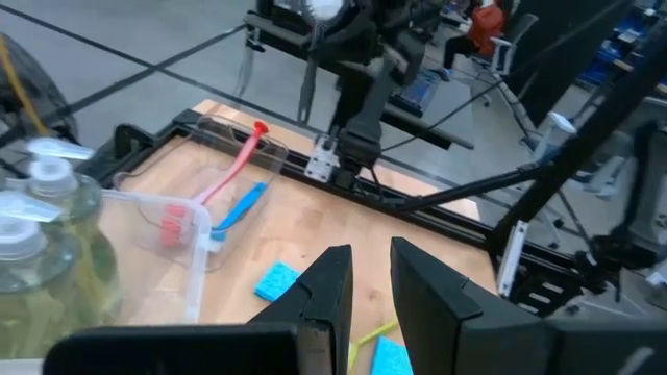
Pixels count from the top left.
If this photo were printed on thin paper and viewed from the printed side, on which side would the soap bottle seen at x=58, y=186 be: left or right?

Left.

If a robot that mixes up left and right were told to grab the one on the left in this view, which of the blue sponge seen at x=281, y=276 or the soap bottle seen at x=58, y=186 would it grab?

The blue sponge.

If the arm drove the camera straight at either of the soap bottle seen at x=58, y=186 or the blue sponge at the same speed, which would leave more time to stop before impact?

The blue sponge.

